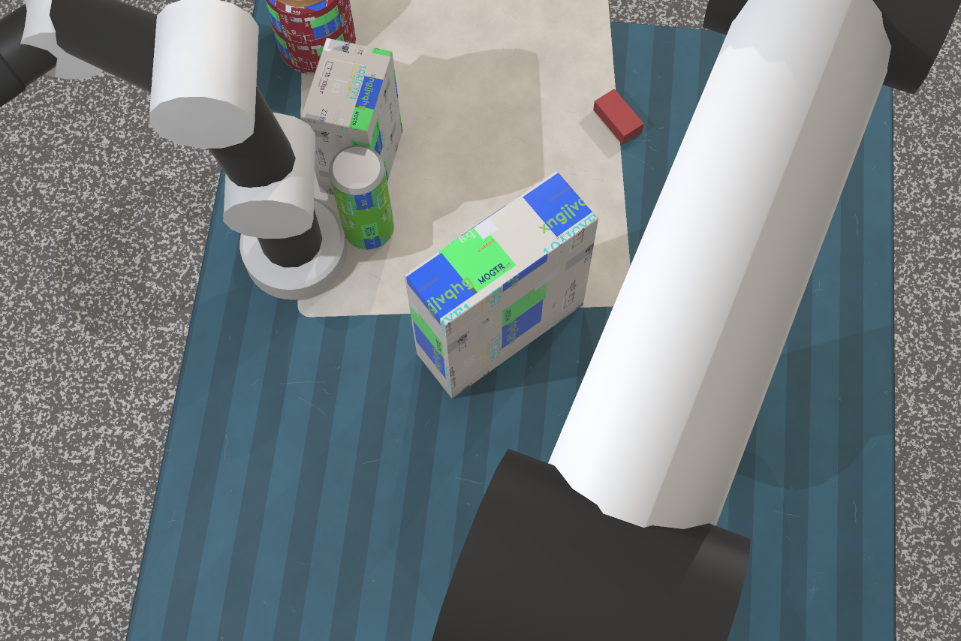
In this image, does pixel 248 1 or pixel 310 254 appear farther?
pixel 248 1

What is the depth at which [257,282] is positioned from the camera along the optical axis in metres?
1.31

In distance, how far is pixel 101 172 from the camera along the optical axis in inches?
91.79

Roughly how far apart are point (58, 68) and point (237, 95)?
0.33 m

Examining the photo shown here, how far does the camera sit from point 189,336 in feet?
4.31

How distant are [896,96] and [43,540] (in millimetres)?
1673

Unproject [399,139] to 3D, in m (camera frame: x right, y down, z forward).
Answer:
(-0.087, -0.193, 1.385)

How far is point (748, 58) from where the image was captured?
25.47 inches

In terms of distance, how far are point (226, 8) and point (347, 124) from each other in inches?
9.24

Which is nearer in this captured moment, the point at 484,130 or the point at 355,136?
the point at 355,136

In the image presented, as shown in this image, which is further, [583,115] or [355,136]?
[583,115]

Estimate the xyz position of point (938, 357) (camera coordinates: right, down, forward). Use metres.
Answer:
(0.772, 0.063, 2.192)

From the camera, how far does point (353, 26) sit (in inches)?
55.25

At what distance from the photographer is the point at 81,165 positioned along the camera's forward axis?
2.34 m

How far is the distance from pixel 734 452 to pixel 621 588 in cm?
9.2

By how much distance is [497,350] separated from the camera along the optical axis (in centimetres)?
125.4

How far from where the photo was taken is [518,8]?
1.45m

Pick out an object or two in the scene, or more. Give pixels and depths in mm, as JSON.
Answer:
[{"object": "box", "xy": [501, 283], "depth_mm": 1111}, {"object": "can", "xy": [362, 196], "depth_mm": 1228}]
